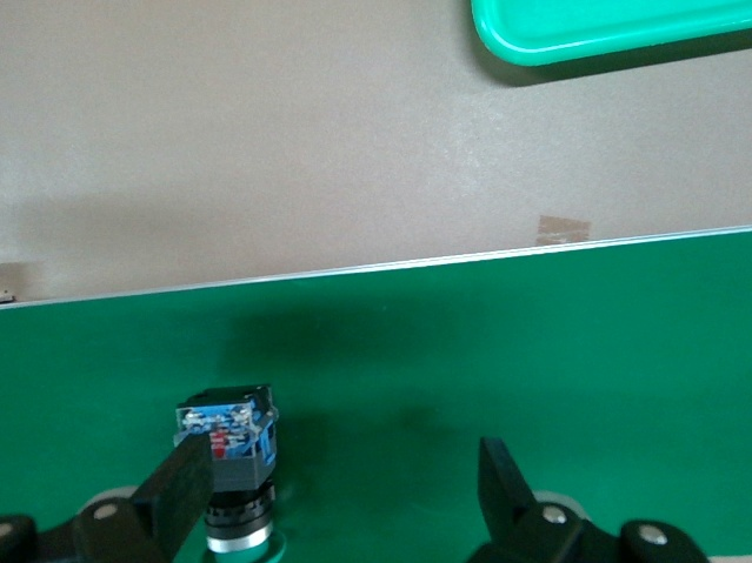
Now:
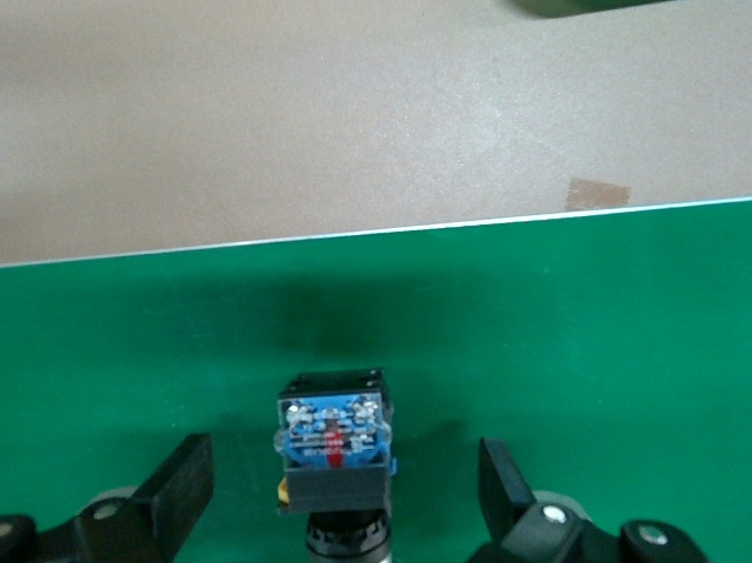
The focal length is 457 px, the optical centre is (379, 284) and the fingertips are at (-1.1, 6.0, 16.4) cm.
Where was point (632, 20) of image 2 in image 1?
[585, 87]
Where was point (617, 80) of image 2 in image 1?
[575, 135]
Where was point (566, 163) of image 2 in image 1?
[536, 203]
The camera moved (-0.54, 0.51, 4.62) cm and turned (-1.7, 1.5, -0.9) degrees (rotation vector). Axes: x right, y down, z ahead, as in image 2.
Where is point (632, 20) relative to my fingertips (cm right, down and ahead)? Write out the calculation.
Match in image 1: (585, 87)
Lens distortion: small
Without the rotation = (585, 87) rotated by (1.7, -1.5, 0.9) degrees = (577, 76)
Parallax in y = 76 - 20 = 56 px
Pixels from centre = 76 - 284 = -208 px
Depth = (focal length * move down - pixels from centre * move ahead) / parallax = (457 * 0.51 - (-208) * 4.62) / 56 = (233.07 - (-960.96)) / 56 = 1194.03 / 56 = 21.3 cm
Right of the camera ≈ 12.0 cm
Down from the camera ≈ -12.5 cm
Offset = (right, down, depth) - fingertips = (12.0, -12.5, 21.3) - (-1.1, 6.0, 16.4) = (13.1, -18.5, 4.9) cm
Would closing now pinch that exact spot? no
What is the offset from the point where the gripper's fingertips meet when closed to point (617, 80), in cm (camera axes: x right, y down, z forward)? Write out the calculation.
Match in image 1: (575, 135)
Lens distortion: small
Without the rotation = (575, 135) rotated by (1.7, -1.5, 0.9) degrees = (565, 125)
Parallax in x = 565 - 617 = -52 px
Pixels from centre = 565 - 379 = 186 px
Depth = (focal length * move right - pixels from centre * move ahead) / parallax = (457 * (-0.54) - 186 * 4.62) / (-52) = (-246.78 - 859.32) / (-52) = -1106.1 / (-52) = 21.3 cm
Right of the camera = (x - centre x) * depth / focal length = (617 - 379) * 21.3 / 457 = 11.1 cm
Down from the camera = (y - centre y) * depth / focal length = (80 - 284) * 21.3 / 457 = -9.5 cm
Offset = (right, down, depth) - fingertips = (11.1, -9.5, 21.3) - (-1.1, 6.0, 16.4) = (12.2, -15.5, 4.9) cm
Would closing now pinch that exact spot? no
